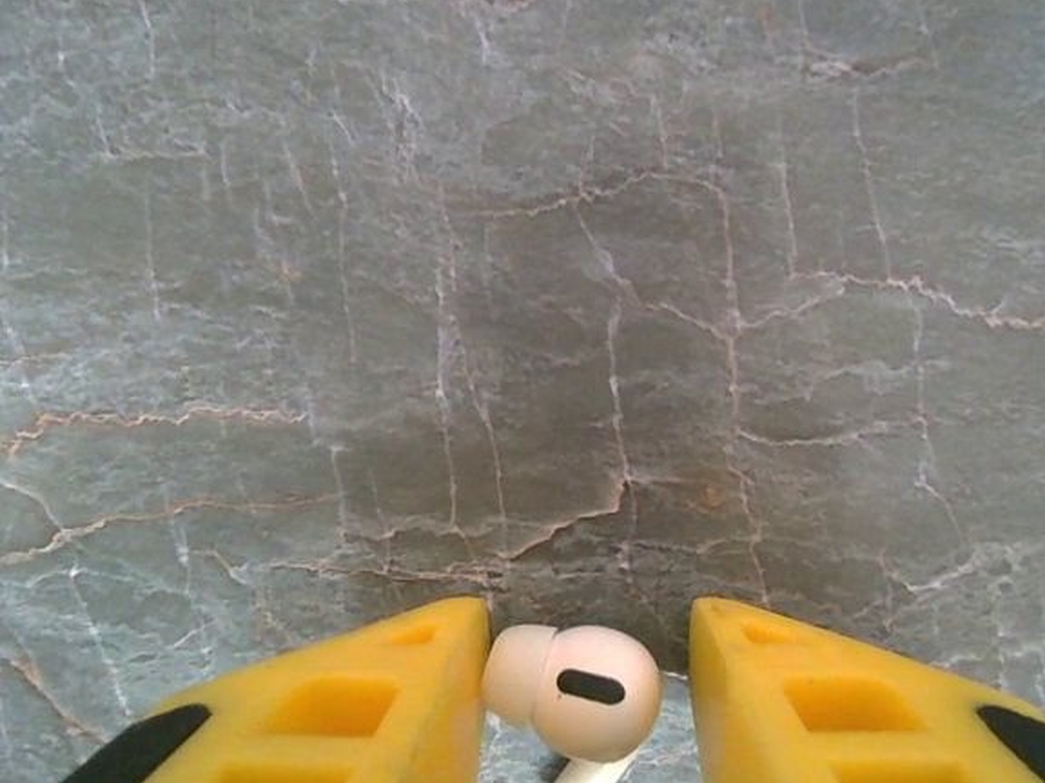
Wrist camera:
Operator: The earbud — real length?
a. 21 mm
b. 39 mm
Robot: a
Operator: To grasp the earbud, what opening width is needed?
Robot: 14 mm
